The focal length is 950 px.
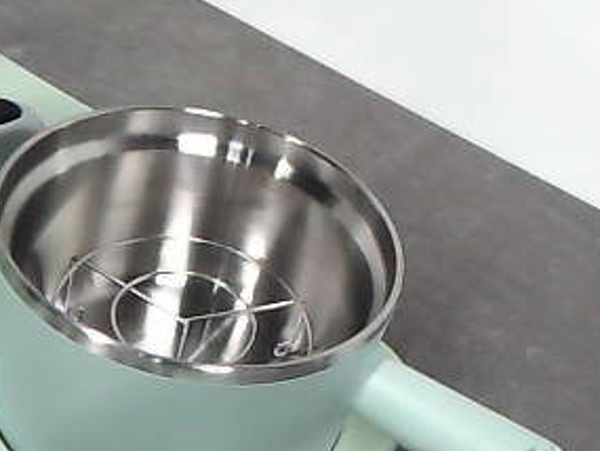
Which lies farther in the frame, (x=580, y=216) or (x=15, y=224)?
(x=580, y=216)

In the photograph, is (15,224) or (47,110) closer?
(15,224)

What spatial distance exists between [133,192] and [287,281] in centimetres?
7.7

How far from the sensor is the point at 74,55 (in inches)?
28.56

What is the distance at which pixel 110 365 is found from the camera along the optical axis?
0.308m

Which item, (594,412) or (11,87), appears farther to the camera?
(594,412)

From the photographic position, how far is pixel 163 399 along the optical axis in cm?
31.2

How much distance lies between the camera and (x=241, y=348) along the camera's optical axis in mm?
409

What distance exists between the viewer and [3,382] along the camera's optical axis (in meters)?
0.356

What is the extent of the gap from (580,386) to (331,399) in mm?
266

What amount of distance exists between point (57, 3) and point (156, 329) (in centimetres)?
45.6

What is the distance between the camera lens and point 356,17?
2.562ft

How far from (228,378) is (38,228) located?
0.367 ft

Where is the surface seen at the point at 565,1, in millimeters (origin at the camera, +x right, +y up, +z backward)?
(190, 161, -686)

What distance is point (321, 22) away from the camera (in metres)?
0.801

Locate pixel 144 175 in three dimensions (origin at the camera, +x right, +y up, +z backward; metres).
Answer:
(-0.067, 0.021, -0.409)

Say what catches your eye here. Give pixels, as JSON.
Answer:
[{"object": "wire rack", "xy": [184, 304]}]

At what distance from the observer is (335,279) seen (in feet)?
1.331
